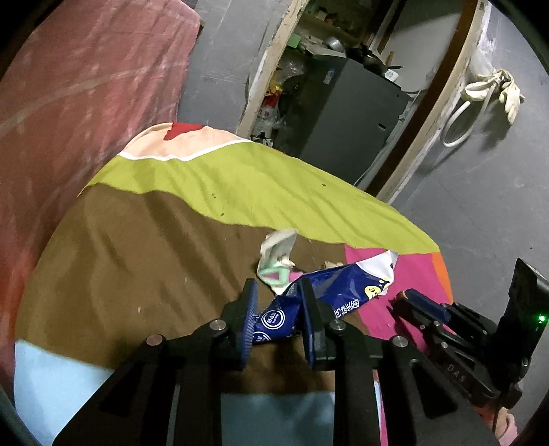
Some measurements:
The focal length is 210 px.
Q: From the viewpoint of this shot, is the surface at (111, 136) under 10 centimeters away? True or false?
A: False
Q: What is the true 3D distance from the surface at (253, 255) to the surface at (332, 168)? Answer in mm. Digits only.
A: 1133
